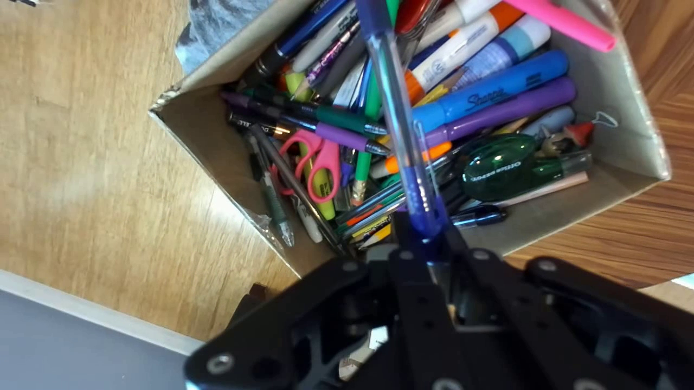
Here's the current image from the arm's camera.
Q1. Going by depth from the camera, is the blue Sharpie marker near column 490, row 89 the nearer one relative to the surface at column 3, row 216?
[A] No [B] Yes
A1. B

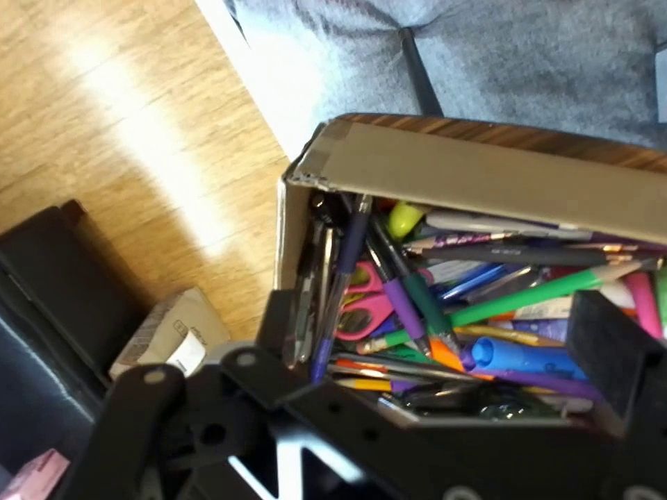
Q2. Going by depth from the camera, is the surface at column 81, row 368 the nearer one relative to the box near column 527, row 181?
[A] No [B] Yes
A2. A

